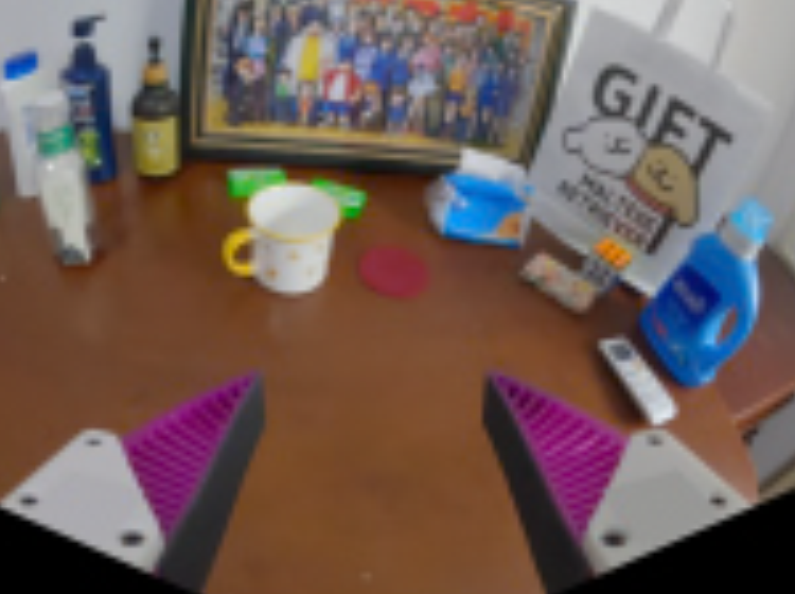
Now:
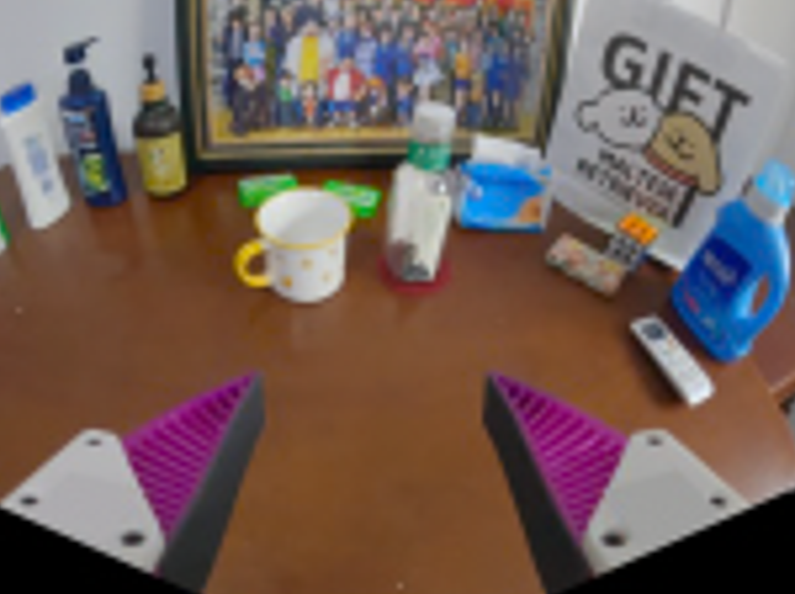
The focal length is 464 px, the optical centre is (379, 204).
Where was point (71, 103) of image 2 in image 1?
[74, 76]
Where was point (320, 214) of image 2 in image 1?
[310, 210]
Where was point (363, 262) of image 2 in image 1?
[344, 261]
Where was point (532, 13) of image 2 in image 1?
[529, 35]
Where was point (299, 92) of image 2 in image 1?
[296, 90]
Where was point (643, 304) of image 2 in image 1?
[613, 325]
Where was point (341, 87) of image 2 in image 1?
[337, 89]
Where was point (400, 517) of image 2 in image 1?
[367, 508]
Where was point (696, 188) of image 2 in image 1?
[673, 219]
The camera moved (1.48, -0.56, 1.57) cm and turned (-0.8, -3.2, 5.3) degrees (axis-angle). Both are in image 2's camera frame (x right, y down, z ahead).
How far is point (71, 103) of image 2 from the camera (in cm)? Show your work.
Same point in image 1: (74, 76)
Lens distortion: too large to triangulate
Depth: about 48.6 cm
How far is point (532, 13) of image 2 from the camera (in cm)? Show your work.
Same point in image 1: (529, 35)
Lens distortion: too large to triangulate
Depth: about 66.2 cm
